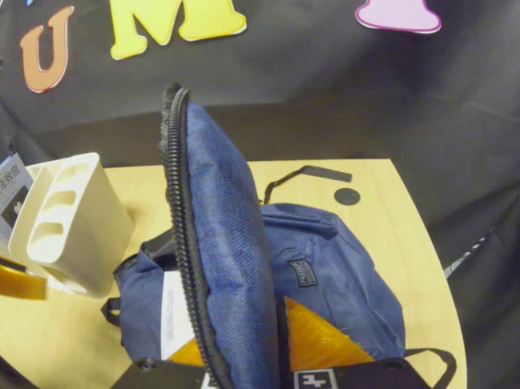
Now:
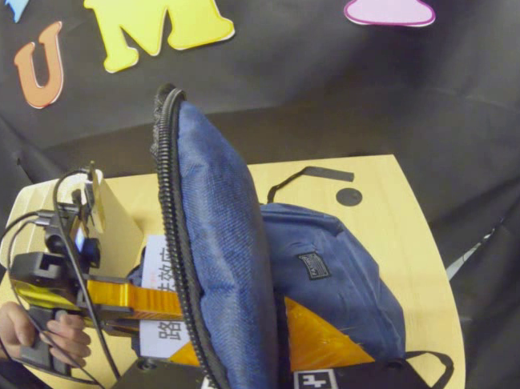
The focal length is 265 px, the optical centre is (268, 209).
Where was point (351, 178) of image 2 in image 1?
[349, 178]
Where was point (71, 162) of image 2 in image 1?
[64, 149]
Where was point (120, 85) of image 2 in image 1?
[125, 73]
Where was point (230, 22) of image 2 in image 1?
[243, 17]
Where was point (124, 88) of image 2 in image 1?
[128, 76]
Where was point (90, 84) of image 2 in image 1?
[94, 70]
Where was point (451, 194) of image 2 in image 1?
[447, 198]
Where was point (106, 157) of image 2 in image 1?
[101, 145]
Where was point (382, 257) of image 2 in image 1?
[380, 256]
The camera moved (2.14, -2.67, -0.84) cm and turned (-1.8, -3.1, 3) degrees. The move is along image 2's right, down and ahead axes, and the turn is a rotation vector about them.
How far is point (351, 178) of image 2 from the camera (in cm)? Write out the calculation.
In image 1: (349, 178)
Lens distortion: too large to triangulate
Estimated depth ≈ 54.5 cm
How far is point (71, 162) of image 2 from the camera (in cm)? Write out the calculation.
In image 1: (64, 149)
Lens distortion: too large to triangulate
Estimated depth ≈ 71.3 cm
